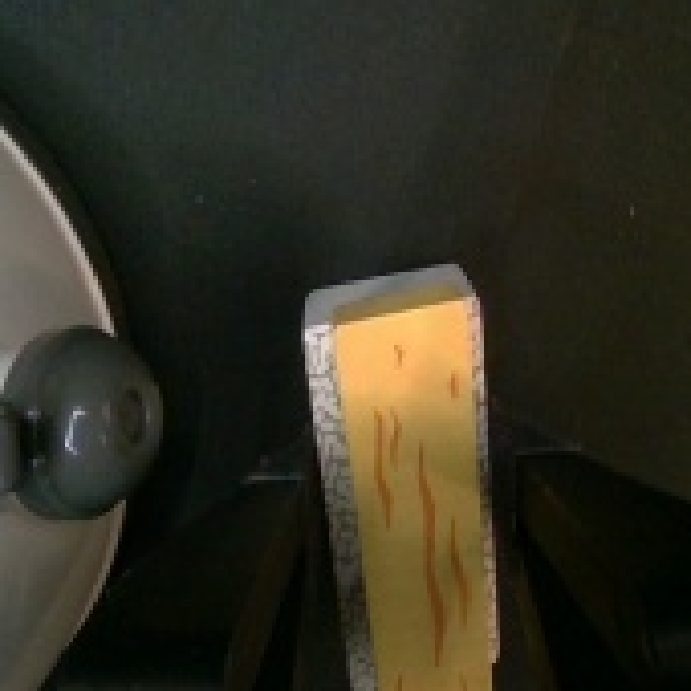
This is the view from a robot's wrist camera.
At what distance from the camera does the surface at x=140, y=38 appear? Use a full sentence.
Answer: The camera sees the surface at x=140, y=38 at a depth of 14.2 cm.
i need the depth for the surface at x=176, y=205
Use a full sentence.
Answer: The camera's distance to the surface at x=176, y=205 comes out to 15.1 cm.
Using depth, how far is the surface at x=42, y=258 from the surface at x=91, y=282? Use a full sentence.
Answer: As the crow flies, the surface at x=42, y=258 to the surface at x=91, y=282 is 1.0 cm.
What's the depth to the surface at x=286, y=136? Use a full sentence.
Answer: In this image, the depth of the surface at x=286, y=136 is roughly 14.8 cm.
